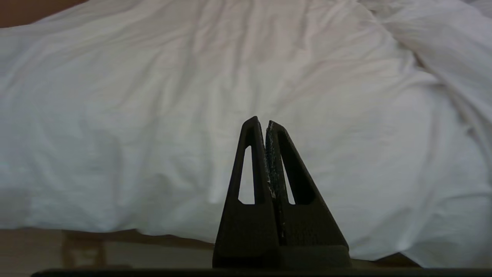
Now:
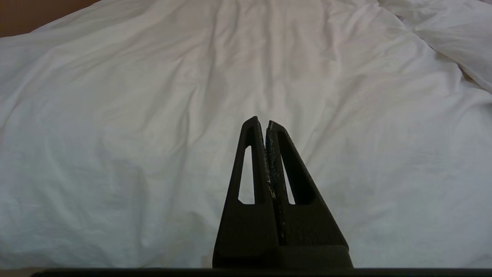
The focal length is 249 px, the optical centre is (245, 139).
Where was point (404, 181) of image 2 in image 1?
[343, 146]
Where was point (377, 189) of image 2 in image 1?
[319, 153]
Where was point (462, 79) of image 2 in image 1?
[415, 64]
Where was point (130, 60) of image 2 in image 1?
[115, 48]
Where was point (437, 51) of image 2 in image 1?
[399, 41]
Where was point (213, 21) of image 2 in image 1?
[198, 15]
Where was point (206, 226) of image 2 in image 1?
[173, 187]
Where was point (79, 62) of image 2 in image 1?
[68, 49]
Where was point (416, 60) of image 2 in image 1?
[378, 49]
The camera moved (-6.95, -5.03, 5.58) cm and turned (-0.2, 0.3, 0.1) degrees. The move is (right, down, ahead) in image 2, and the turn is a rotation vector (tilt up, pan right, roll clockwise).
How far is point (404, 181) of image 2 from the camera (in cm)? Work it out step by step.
Same point in image 1: (343, 146)
Lens distortion: small
Without the rotation = (343, 146) rotated by (0.2, -0.3, -0.1) degrees = (341, 145)
Shift in x = 341 - 404 = -63 px
Pixels from centre = 341 - 245 = 96 px
Depth = (focal length · move right - pixels from centre · move ahead) / shift = (249 · (-6.95) - 96 · 5.58) / (-63) = (-1730.55 - 535.68) / (-63) = -2266.23 / (-63) = 36.0 cm
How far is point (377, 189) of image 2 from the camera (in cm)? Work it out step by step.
Same point in image 1: (319, 153)
Lens distortion: small
Without the rotation = (319, 153) rotated by (0.2, -0.3, -0.1) degrees = (318, 152)
Shift in x = 318 - 377 = -59 px
Pixels from centre = 318 - 245 = 73 px
Depth = (focal length · move right - pixels from centre · move ahead) / shift = (249 · (-6.95) - 73 · 5.58) / (-59) = (-1730.55 - 407.34) / (-59) = -2137.89 / (-59) = 36.2 cm
